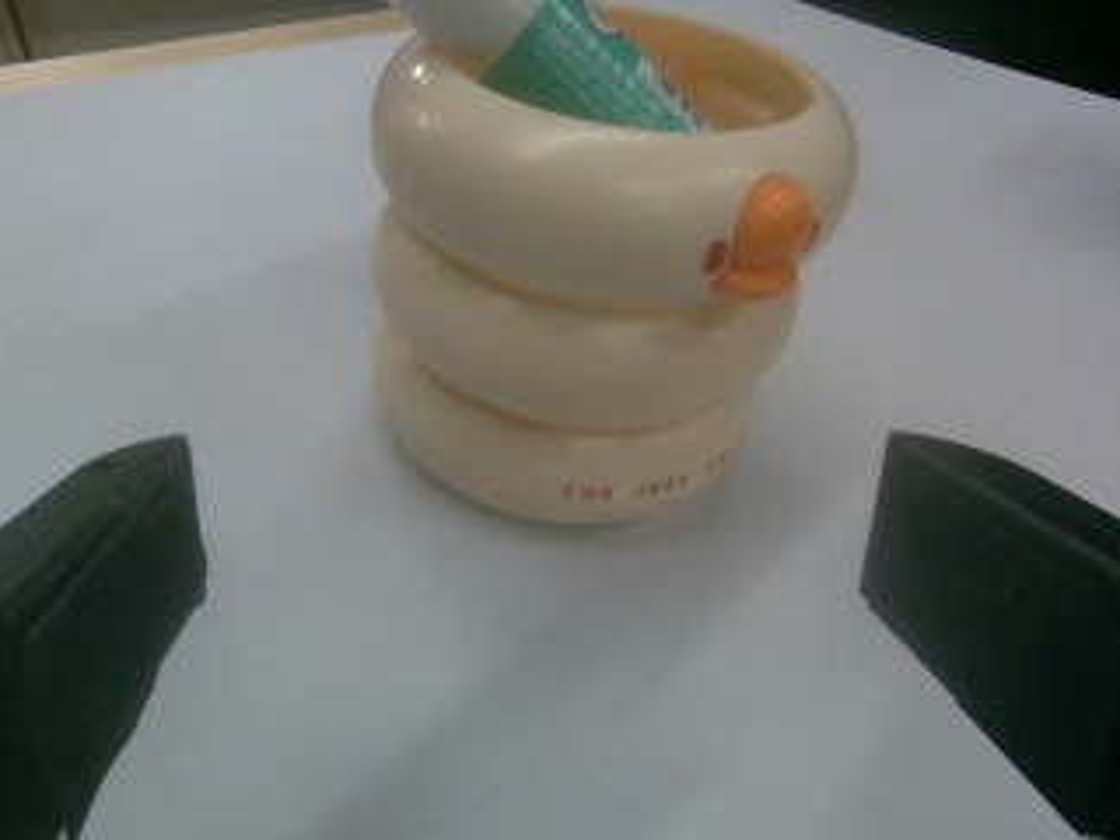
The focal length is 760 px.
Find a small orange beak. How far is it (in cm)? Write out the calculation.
Pixel: (764, 239)
Opposite edges: (734, 295), (802, 190)
Span in the image = √((802 - 734)² + (295 - 190)²) = 125 px
Physical span ≈ 2.0 cm
Depth = focal length · physical span / span in the image = 760 · 2.0 / 125 = 12.2 cm
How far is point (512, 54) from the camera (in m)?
0.143
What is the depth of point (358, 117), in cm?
36.5
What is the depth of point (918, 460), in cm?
8.3
